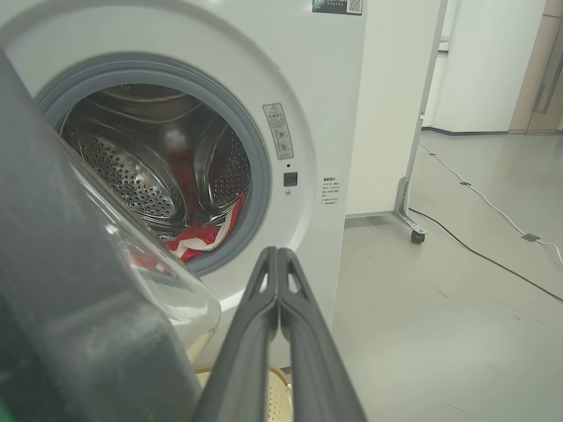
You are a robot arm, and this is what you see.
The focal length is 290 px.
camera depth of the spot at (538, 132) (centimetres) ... 319.4
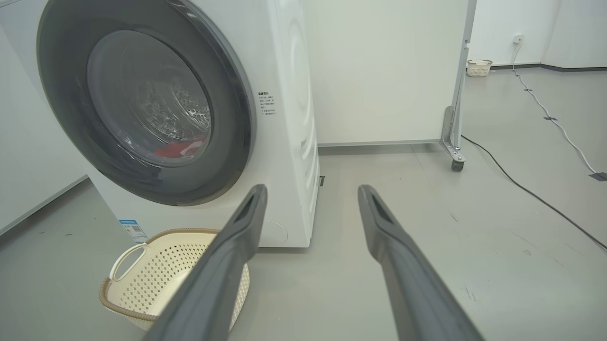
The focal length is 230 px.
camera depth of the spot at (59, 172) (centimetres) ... 106.2
